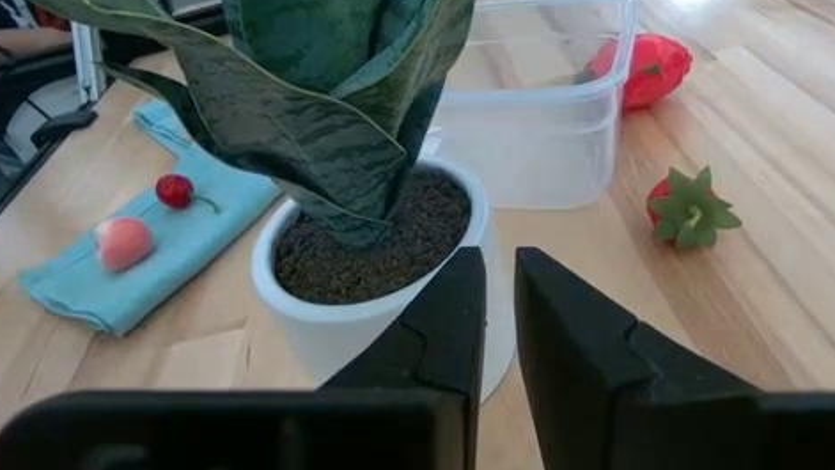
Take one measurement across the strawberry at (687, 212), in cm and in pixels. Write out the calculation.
Physical size ≈ 3.9 cm
Opposite edges: (667, 177), (708, 247)
Apparent size = sqrt((708 - 667)^2 + (247 - 177)^2) = 81 px
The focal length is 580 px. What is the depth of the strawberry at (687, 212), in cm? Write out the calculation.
Depth = focal length * physical size / apparent size = 580 * 3.9 / 81 = 27.9 cm
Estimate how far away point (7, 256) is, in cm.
40.3
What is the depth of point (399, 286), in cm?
20.8
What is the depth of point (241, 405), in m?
0.04
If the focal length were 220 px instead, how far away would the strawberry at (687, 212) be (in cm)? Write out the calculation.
Depth = focal length * physical size / apparent size = 220 * 3.9 / 81 = 10.6 cm
